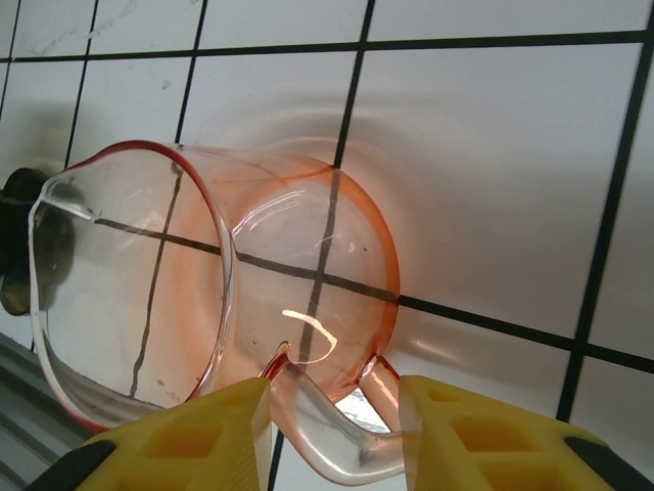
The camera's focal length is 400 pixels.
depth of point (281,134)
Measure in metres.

Approx. 0.186m.

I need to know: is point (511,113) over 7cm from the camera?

Yes.

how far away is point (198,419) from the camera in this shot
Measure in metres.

Approx. 0.071m.

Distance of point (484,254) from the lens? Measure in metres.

Approx. 0.142m.

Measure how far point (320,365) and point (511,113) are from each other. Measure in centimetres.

Approx. 11.6cm.

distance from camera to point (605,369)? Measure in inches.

Approx. 4.9in.

